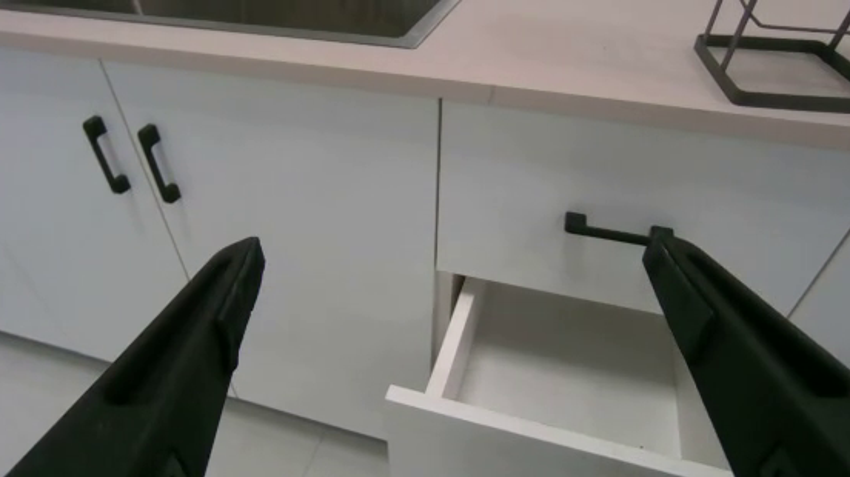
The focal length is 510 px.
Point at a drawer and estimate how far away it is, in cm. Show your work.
Position in the image: (764, 200)
Opposite edges: (440, 192), (837, 242)
Size in the image = √((837 - 440)² + (242 - 192)²) = 400 px
Actual size ≈ 36.8 cm
Depth = focal length × actual size / size in the image = 510 × 36.8 / 400 = 46.9 cm
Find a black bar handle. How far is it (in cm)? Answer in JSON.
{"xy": [93, 125], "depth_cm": 59.4}
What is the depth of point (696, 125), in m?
0.406
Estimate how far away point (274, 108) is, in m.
0.521
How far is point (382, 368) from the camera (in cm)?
74.9
